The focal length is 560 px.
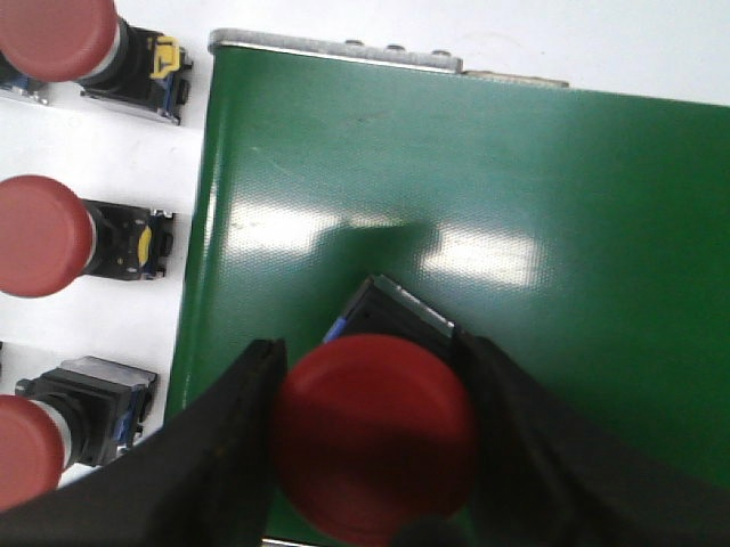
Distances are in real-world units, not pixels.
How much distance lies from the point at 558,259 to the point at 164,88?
160mm

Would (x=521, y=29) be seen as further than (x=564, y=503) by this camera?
Yes

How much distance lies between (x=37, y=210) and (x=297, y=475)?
124 millimetres

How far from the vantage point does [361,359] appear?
102 millimetres

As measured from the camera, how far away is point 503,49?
24.1 centimetres

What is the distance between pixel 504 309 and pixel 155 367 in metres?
0.157

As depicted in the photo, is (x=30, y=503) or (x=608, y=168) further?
(x=608, y=168)

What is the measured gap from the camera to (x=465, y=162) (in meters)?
0.171

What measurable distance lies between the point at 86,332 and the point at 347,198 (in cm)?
14.8

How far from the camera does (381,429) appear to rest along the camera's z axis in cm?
10.0

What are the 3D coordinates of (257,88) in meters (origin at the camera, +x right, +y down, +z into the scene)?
(-0.034, -0.050, 0.174)

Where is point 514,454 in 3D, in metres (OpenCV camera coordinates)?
(0.023, 0.032, 0.087)

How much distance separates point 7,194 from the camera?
0.564ft

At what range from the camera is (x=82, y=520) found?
0.194ft

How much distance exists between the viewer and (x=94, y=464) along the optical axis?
20.5 cm

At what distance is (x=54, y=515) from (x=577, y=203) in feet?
0.499

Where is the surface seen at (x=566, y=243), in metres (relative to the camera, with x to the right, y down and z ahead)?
(0.061, -0.001, 0.170)

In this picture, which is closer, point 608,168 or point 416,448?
point 416,448

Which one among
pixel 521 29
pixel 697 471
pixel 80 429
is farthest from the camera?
pixel 521 29

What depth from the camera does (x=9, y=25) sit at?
0.570ft

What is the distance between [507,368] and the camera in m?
0.105

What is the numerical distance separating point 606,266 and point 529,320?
0.092 ft

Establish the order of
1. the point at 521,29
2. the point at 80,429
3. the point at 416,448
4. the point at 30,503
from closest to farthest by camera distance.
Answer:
the point at 30,503 → the point at 416,448 → the point at 80,429 → the point at 521,29
